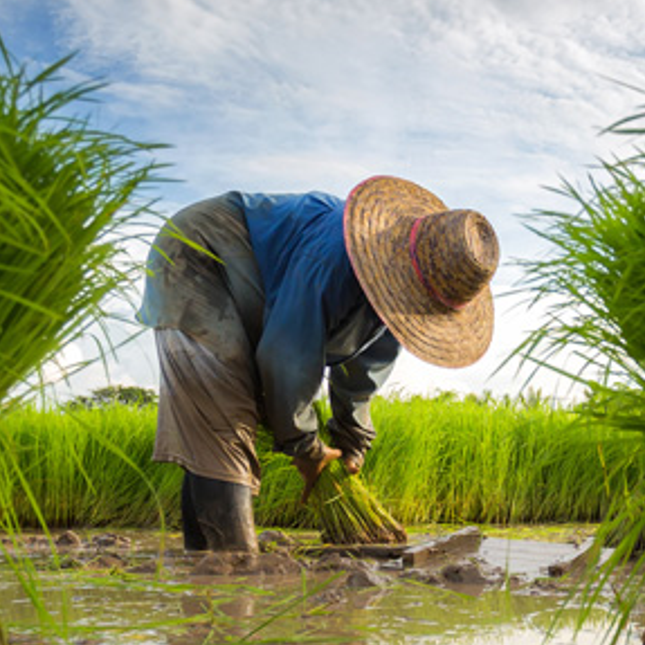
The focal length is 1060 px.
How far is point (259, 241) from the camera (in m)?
2.110
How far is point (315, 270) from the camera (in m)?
1.985
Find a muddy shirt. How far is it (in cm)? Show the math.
Pixel: (279, 311)
Endpoints: (198, 205), (374, 439)
Apparent span = √((374 − 198)² + (439 − 205)²) = 293 px
Physical span ≈ 57.0 cm
Depth = focal length × physical span ÷ apparent span = 1060 × 57.0 ÷ 293 = 206.2 cm
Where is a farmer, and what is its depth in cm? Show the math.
Pixel: (302, 324)
Endpoints: (153, 459), (446, 207)
Apparent span = √((446 − 153)² + (459 − 207)²) = 386 px
Physical span ≈ 73.8 cm
Depth = focal length × physical span ÷ apparent span = 1060 × 73.8 ÷ 386 = 202.7 cm
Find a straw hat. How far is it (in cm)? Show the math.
Pixel: (423, 268)
Endpoints: (369, 178), (475, 360)
Apparent span = √((475 − 369)² + (360 − 178)²) = 211 px
Physical span ≈ 39.5 cm
Depth = focal length × physical span ÷ apparent span = 1060 × 39.5 ÷ 211 = 198.4 cm
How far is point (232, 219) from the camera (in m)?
2.135
